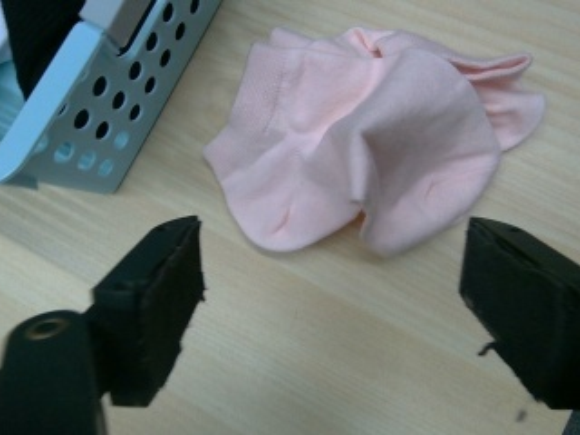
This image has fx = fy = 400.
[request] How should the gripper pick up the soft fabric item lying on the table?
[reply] Pinch a raised fold and lift gently
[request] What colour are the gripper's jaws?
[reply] Black
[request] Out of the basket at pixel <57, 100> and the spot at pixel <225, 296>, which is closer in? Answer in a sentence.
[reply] The basket at pixel <57, 100> is nearer.
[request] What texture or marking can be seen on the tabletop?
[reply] It has a light wood-grain pattern.
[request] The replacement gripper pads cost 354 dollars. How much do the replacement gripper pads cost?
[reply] The replacement gripper pads cost 354 dollars.
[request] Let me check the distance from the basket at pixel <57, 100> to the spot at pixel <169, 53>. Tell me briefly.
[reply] About 79 mm apart.
